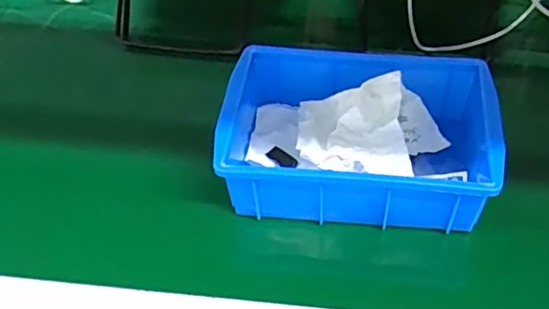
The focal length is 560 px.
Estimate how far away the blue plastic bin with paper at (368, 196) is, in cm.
43.6
